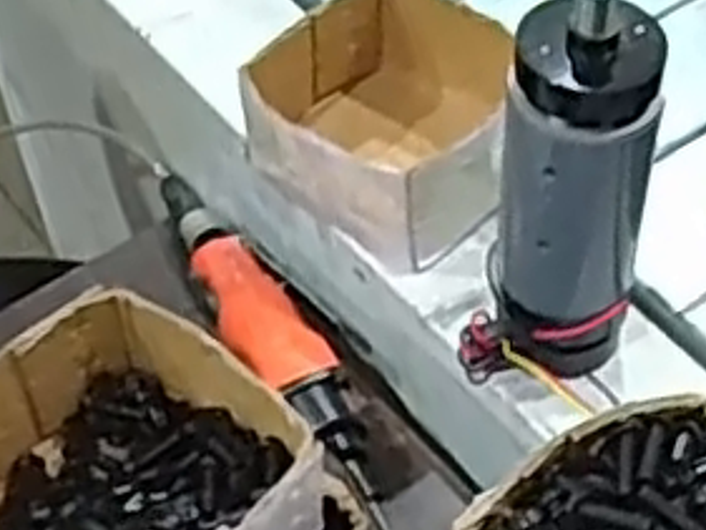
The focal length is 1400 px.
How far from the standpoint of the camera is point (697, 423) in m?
0.52

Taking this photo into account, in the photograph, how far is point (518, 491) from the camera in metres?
0.51

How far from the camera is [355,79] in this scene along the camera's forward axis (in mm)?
904

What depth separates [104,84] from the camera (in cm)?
109.7

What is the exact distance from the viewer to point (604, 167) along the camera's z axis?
65.5cm

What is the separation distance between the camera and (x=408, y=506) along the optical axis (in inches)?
31.28

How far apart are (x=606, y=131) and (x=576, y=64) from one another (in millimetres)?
34

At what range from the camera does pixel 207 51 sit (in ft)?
3.11

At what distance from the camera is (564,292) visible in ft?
2.33

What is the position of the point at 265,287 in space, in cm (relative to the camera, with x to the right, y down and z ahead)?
(-5.2, 1.4, 85.4)

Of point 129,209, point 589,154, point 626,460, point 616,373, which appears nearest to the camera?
point 626,460

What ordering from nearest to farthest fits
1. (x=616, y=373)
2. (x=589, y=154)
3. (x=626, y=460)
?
(x=626, y=460), (x=589, y=154), (x=616, y=373)

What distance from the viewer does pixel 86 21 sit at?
41.44 inches

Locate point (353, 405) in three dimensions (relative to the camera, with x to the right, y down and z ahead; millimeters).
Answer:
(0, 80, 805)

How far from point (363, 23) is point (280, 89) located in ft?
0.28

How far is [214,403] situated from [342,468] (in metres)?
0.07

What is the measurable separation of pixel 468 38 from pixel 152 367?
0.929 ft

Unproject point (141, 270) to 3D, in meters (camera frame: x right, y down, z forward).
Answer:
(-0.137, 0.004, 0.949)

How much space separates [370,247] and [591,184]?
195 millimetres

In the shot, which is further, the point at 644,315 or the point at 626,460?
the point at 644,315

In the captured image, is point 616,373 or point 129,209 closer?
point 616,373

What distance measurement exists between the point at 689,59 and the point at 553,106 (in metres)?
0.34

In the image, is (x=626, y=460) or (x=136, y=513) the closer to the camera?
(x=626, y=460)
